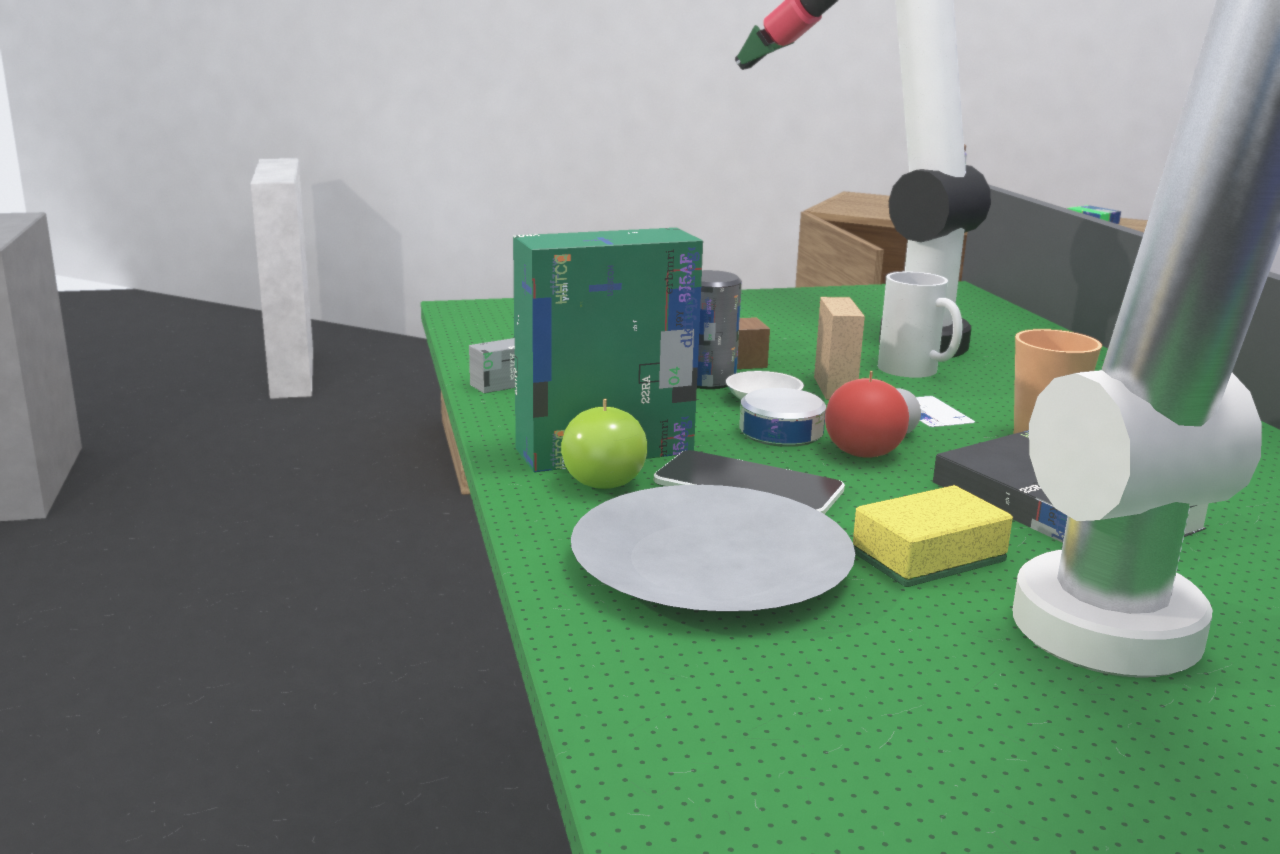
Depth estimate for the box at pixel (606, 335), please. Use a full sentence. The range from the camera to the box at pixel (606, 335) is 105.4 cm.
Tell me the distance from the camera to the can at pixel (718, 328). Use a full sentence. The camera is separated from the can at pixel (718, 328) by 128.3 cm.
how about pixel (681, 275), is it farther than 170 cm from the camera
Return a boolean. false
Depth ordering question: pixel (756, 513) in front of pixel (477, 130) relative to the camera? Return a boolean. true
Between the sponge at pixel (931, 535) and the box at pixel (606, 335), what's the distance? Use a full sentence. The distance from the sponge at pixel (931, 535) to the box at pixel (606, 335) is 34.5 cm.
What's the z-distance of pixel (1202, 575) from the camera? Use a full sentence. Pixel (1202, 575) is at a depth of 91.6 cm.
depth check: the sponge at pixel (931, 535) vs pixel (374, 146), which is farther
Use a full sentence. Between the sponge at pixel (931, 535) and pixel (374, 146), the greater distance from the camera belongs to pixel (374, 146).
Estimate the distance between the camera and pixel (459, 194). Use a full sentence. Along the camera's viewing axis, pixel (459, 194) is 437.4 cm out.
